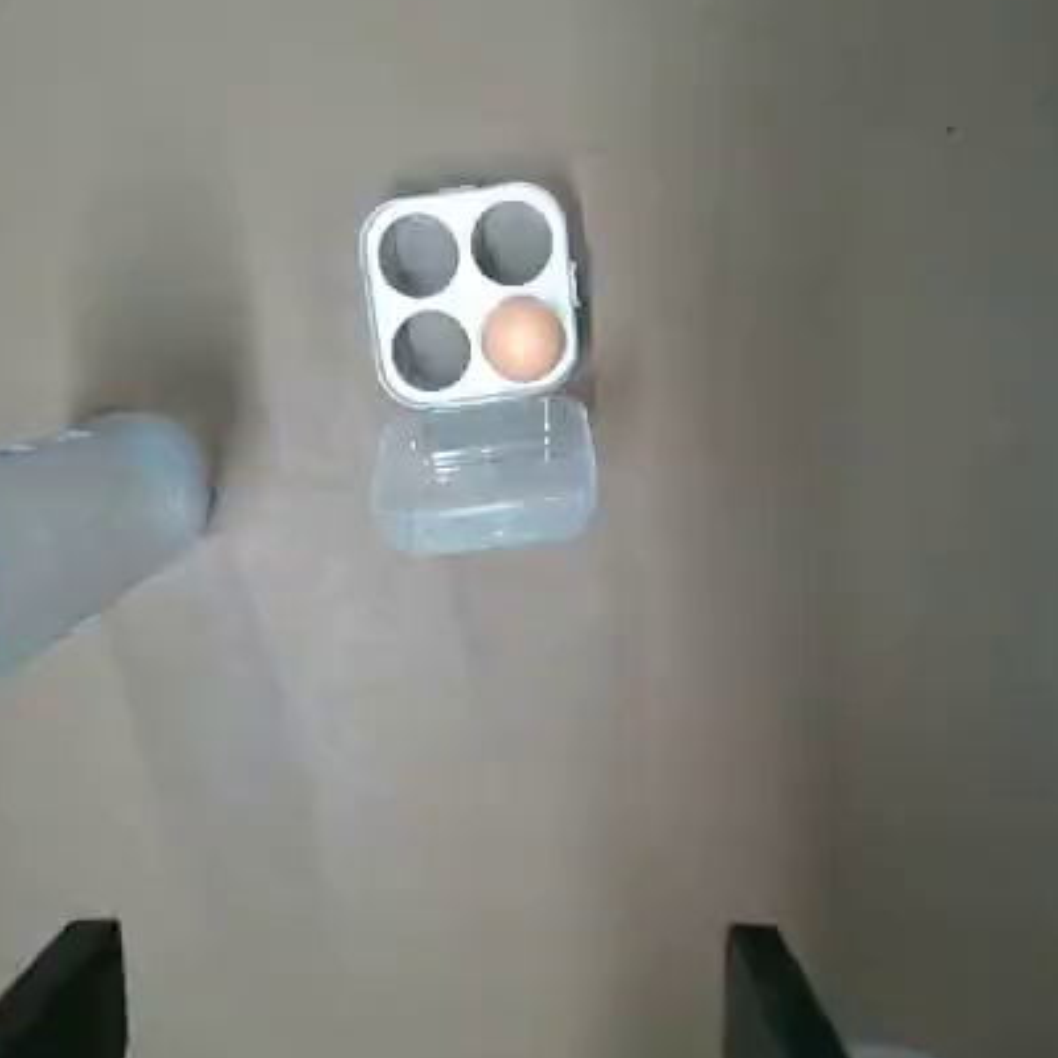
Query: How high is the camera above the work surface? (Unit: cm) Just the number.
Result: 56.4
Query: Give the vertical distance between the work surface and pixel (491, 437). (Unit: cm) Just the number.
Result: 3.8
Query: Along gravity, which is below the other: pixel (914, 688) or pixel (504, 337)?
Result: pixel (914, 688)
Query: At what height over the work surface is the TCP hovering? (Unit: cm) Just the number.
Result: 42.6
